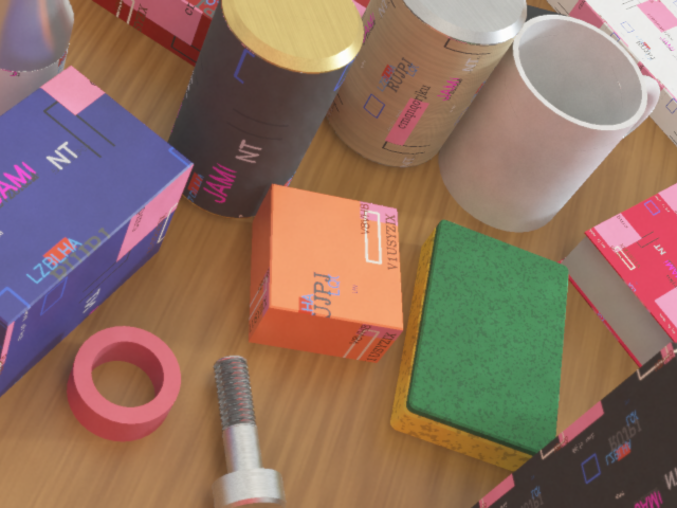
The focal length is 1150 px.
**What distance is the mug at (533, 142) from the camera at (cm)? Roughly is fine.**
59

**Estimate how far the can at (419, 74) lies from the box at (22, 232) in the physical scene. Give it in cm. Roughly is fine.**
22

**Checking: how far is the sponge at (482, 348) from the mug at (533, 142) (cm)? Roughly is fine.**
11

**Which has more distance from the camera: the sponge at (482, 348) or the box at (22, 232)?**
sponge

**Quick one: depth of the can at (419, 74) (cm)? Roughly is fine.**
58

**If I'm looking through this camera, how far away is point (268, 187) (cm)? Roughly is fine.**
57

